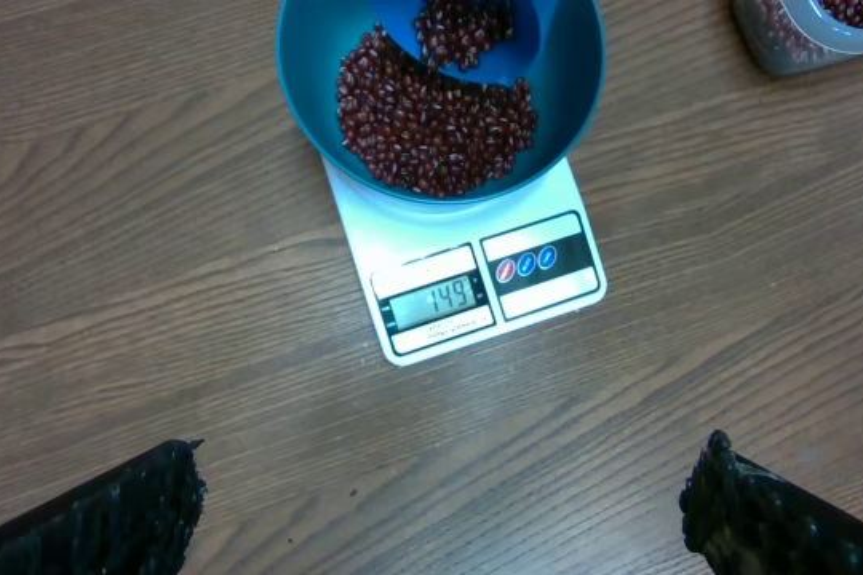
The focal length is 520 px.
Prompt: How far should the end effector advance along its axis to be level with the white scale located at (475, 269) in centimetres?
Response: 23.7

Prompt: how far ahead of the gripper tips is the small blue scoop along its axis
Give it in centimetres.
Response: 26.8

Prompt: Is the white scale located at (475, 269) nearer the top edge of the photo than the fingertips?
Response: yes

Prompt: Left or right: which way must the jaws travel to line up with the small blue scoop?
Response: right

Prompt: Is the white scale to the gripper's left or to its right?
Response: right

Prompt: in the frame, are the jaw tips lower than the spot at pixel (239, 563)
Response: no

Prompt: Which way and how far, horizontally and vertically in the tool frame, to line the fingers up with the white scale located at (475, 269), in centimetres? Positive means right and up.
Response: [1.4, -6.4]

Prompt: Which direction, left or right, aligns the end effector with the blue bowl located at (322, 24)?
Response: left

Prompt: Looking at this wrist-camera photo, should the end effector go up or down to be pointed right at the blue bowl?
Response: up

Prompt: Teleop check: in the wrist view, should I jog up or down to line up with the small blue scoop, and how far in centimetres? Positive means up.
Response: 6.3

